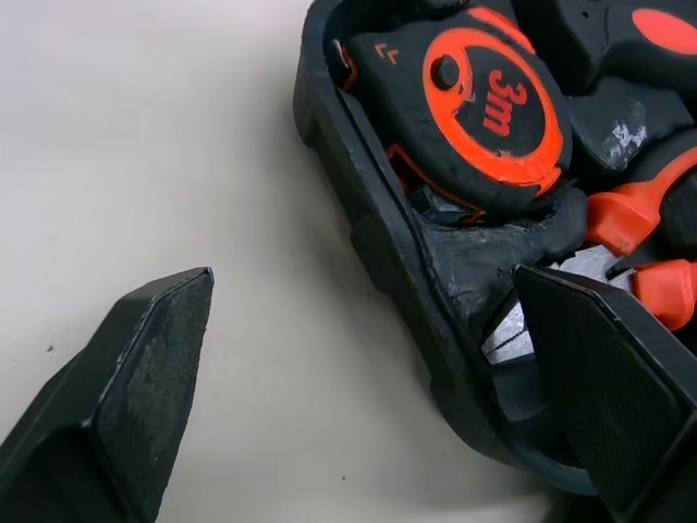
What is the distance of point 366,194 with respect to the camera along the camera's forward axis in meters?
0.104

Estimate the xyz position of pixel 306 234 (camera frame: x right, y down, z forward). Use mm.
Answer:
(-13, -8, 128)

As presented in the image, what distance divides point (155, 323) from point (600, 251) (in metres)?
0.121

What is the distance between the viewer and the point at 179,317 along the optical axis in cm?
7.8

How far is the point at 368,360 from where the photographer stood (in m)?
0.121

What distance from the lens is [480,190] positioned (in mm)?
108

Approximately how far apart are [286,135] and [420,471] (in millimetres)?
106

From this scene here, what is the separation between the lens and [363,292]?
12.7 centimetres

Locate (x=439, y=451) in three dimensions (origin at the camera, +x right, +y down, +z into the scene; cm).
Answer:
(2.5, 5.3, 11.8)

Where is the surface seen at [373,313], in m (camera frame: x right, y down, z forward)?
(0.007, 0.015, 0.126)

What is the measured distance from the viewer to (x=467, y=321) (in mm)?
104

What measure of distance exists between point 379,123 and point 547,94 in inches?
2.10

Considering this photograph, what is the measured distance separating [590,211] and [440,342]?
0.068 metres

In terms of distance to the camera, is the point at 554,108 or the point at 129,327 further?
the point at 554,108

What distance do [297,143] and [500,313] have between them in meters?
0.080

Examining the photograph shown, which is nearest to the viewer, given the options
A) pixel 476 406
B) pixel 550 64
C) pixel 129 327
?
pixel 129 327

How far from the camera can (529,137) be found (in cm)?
11.7

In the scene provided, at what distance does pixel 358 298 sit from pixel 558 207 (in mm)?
64

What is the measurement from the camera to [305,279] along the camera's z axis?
0.123m

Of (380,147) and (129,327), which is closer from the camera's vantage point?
(129,327)

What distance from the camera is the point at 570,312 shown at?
0.257ft

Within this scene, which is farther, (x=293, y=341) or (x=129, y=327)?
(x=293, y=341)

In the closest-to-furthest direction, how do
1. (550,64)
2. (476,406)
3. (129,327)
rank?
(129,327) < (476,406) < (550,64)
